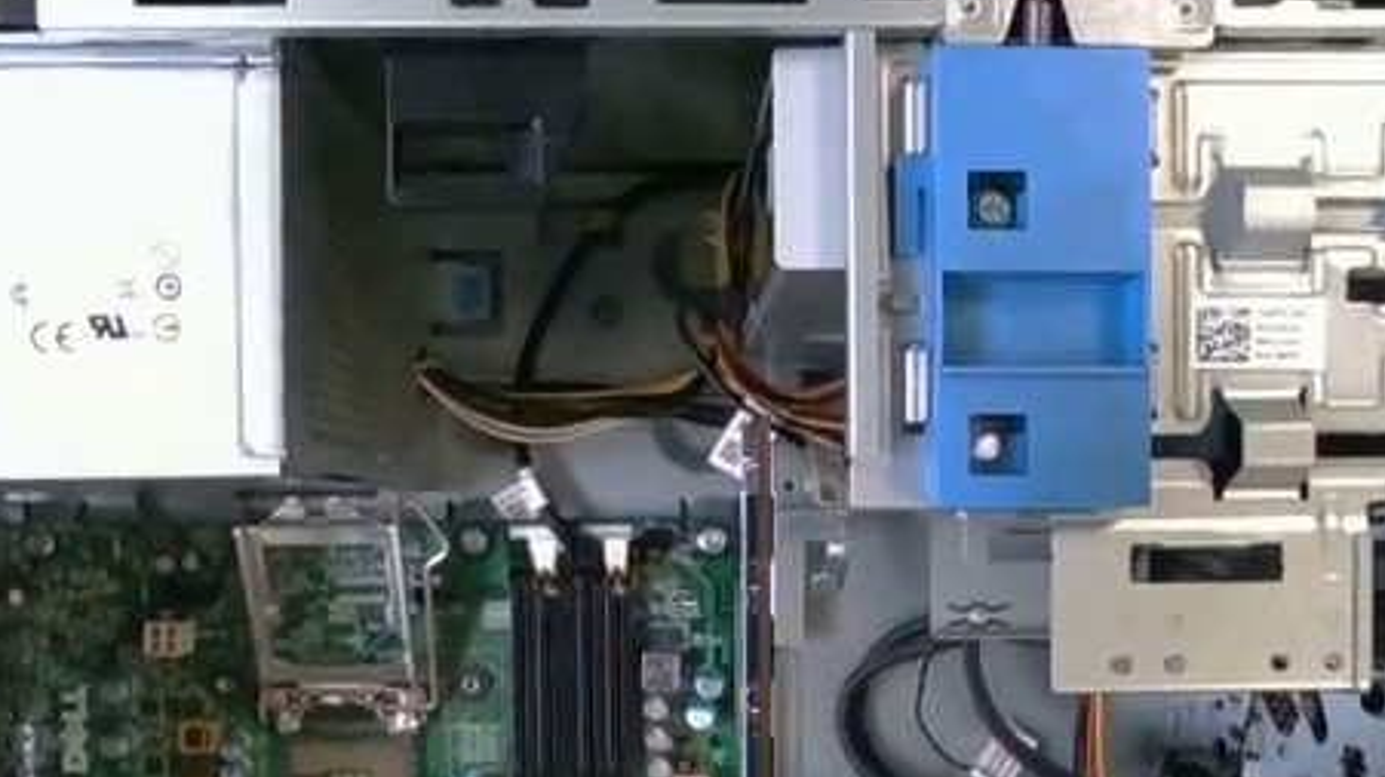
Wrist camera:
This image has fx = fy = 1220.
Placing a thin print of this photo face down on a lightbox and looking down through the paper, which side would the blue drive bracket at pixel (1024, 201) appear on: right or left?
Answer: left
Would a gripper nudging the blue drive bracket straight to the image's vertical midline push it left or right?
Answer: left
